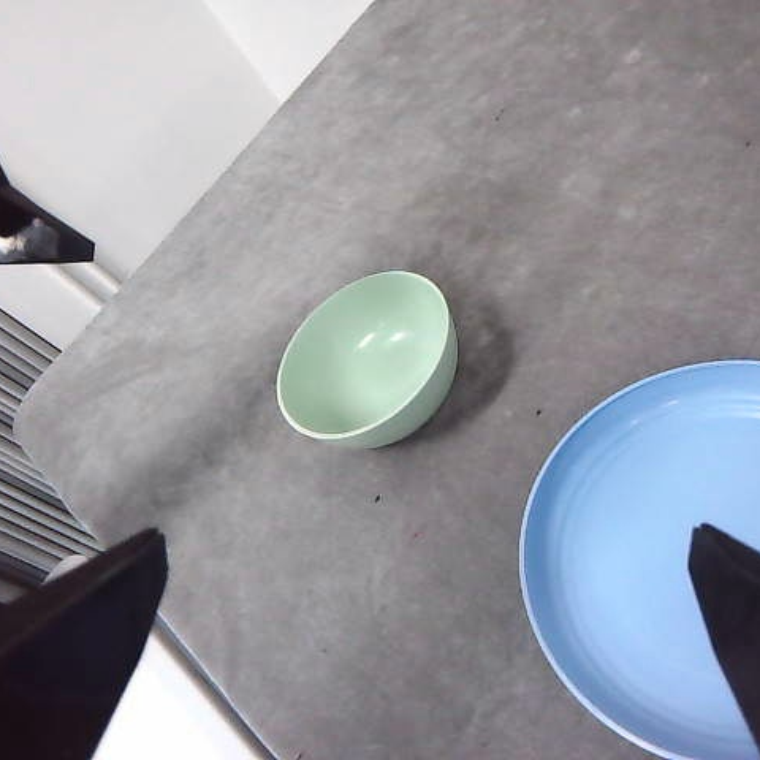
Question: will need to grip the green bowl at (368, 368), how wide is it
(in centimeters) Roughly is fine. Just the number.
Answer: 14

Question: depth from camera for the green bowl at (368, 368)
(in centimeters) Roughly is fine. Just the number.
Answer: 56

